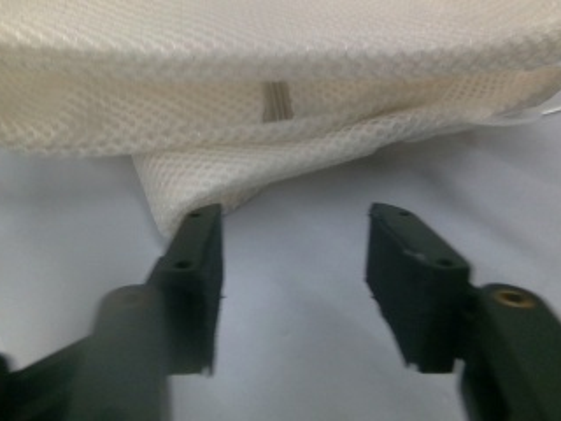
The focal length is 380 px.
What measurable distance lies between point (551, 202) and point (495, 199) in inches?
0.90

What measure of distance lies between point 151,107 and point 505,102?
140mm

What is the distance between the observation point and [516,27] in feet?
0.43

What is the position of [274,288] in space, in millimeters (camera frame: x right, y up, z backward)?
(-3, -31, -150)

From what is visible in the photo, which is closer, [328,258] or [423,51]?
[423,51]

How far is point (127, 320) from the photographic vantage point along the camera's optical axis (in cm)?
6.1

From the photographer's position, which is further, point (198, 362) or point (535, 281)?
point (535, 281)

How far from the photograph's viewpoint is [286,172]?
151 mm

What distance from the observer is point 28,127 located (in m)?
0.13

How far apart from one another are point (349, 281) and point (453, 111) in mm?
78

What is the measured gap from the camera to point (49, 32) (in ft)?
0.39

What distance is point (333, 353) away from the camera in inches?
5.43

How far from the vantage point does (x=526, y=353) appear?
56mm

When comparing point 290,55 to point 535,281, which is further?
point 535,281

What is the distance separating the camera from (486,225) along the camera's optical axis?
16.3 cm

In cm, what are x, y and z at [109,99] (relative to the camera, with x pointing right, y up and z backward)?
(-6.3, 4.1, -13.6)

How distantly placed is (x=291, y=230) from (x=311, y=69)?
67mm

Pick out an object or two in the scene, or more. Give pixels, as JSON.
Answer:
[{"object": "cloth", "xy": [242, 79]}]
